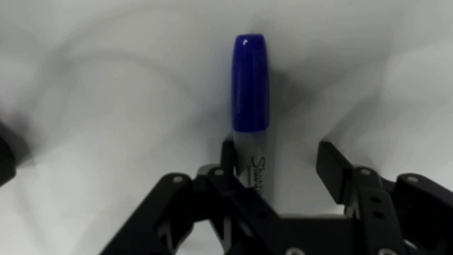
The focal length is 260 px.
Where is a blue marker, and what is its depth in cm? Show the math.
Pixel: (249, 69)
Edges: (232, 120), (269, 118)
Span in pixels = sqrt((269 - 232)^2 + (120 - 118)^2) = 37 px
Physical span: about 1.9 cm
Distance from the camera = focal length * physical span / span in pixels = 260 * 1.9 / 37 = 13.4 cm
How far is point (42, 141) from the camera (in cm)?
15.4
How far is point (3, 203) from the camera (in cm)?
17.0
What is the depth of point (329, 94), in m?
0.144
